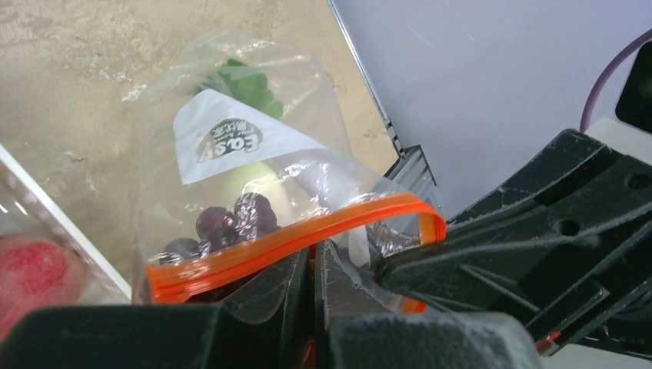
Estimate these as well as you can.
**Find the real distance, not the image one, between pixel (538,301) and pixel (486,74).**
47.1 cm

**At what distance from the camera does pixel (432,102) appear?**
61.2 cm

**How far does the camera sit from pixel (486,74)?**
53.2 cm

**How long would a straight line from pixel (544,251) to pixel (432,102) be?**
50.4 cm

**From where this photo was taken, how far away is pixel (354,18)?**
60.1 cm

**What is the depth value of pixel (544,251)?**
15.2 cm

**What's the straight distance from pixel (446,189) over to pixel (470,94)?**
21.8 cm

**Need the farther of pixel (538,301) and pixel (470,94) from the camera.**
Pixel (470,94)

